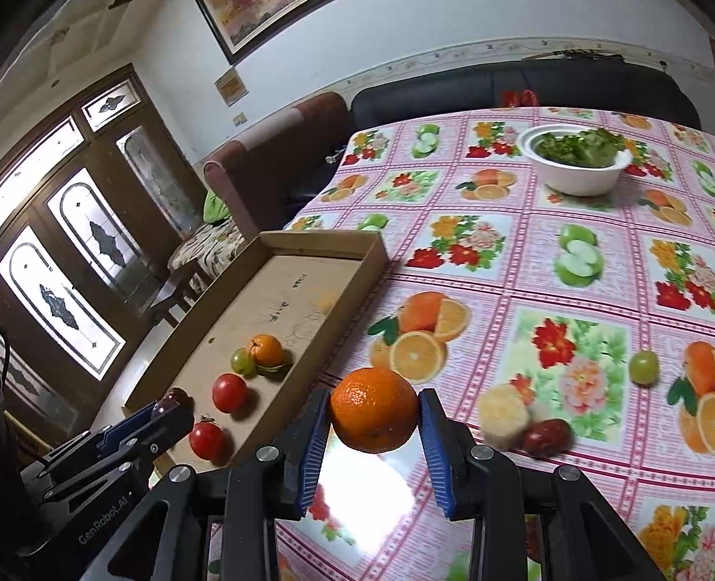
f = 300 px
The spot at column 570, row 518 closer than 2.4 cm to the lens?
no
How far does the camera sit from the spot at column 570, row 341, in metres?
0.173 m from the camera.
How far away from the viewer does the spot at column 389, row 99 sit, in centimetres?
It's 137.6 cm away.
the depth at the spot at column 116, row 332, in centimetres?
Looks like 228.1 cm.
